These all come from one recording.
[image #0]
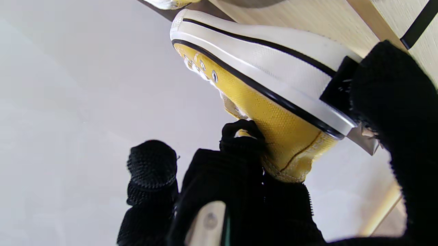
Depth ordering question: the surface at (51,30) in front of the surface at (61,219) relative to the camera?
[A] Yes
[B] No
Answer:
A
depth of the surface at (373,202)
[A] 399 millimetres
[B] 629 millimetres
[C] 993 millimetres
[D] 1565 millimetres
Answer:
B
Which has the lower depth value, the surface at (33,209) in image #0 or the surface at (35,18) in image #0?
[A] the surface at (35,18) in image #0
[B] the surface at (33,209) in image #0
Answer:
A
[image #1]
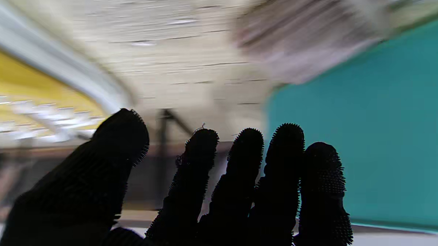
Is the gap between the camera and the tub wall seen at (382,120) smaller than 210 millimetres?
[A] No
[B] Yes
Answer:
B
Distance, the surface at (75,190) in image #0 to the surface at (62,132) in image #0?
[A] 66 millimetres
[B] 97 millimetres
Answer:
B
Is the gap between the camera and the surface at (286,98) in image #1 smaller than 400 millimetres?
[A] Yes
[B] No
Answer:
A
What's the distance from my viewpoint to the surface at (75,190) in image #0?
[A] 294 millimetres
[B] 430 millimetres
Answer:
A
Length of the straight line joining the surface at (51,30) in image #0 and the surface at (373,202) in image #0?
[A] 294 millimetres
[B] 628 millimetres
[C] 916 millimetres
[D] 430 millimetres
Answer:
C
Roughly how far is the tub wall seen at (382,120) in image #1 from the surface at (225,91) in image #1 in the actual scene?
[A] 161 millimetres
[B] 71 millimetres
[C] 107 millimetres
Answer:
A
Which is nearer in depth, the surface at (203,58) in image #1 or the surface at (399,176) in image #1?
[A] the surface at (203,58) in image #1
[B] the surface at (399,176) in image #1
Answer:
B
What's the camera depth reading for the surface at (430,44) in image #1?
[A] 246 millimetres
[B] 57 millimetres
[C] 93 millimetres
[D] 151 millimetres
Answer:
D
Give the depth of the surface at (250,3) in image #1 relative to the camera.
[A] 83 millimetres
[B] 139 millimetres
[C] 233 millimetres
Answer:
B
